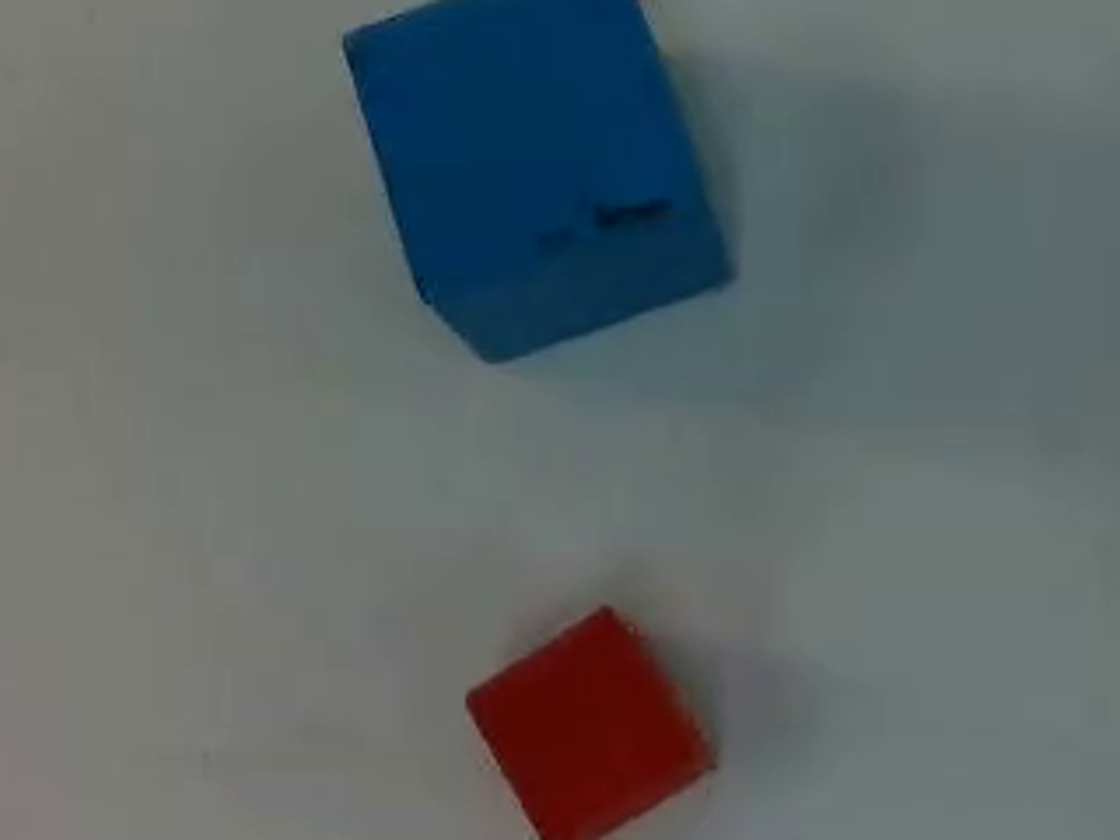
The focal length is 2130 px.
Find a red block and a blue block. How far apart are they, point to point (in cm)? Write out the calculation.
Red block: at (593, 726), depth ≈ 35.3 cm
Blue block: at (540, 152), depth ≈ 35.3 cm
Offset across the image ≈ 9.6 cm
Depth offset = 35.3 - 35.3 = 0.0 cm
Straight-line distance = sqrt(offset across the image^2 + depth offset^2) = sqrt(9.6^2 + 0.0^2) = 9.6 cm
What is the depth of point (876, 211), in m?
0.40
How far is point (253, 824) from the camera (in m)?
0.38
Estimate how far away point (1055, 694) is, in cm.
37.1
